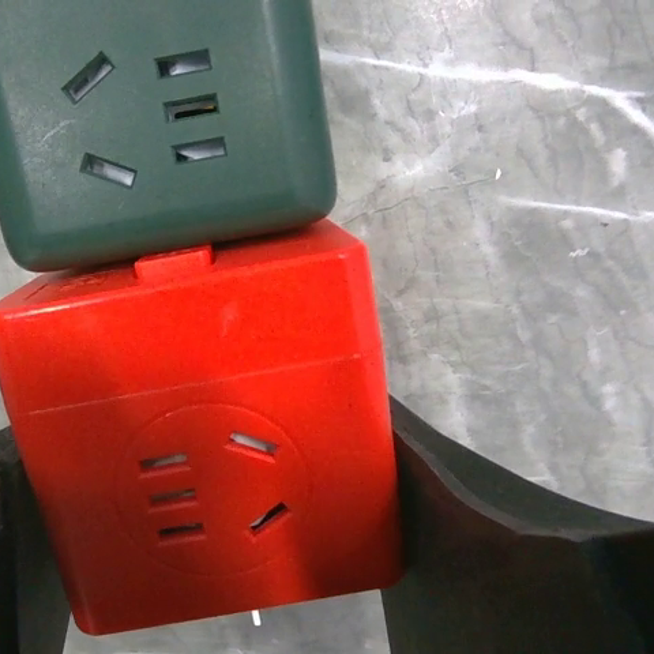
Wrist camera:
Prompt: For the red adapter to be kept by the crop, which half of the frame should be trimmed off, left or right?
a. right
b. left
Response: a

Prompt: Suppose the gripper picks items starting from the bottom of the frame and working up. Which of the red adapter or the dark green cube plug does it pick first?
a. the red adapter
b. the dark green cube plug
Response: a

Prompt: If the camera were level and pointing due north, would the dark green cube plug be toward the east or west?
a. west
b. east
Response: a

